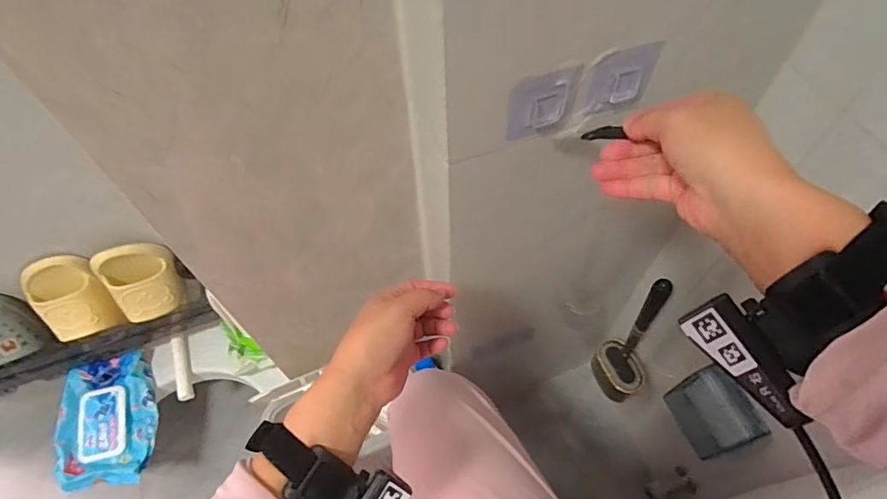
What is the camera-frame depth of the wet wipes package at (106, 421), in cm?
86.7
